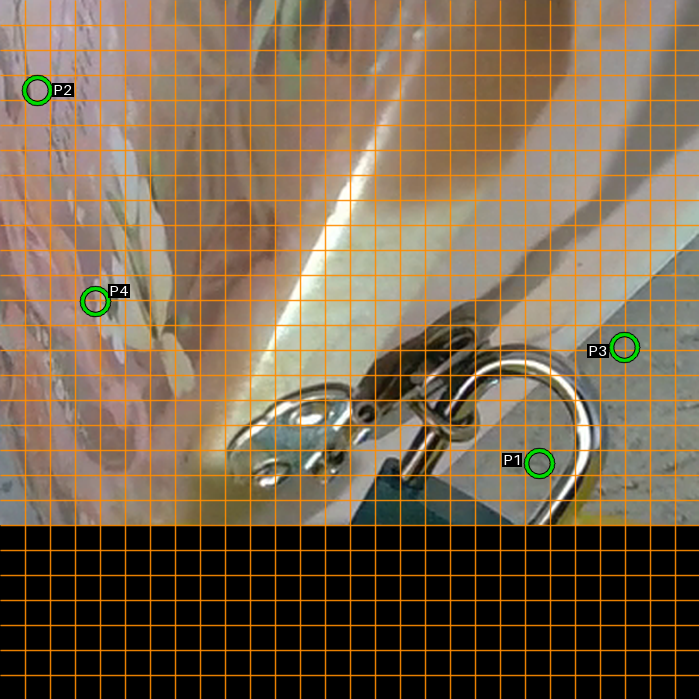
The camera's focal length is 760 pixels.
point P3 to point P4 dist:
9.2 cm
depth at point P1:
16.0 cm
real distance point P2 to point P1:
12.0 cm
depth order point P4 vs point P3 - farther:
point P3
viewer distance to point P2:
11.8 cm
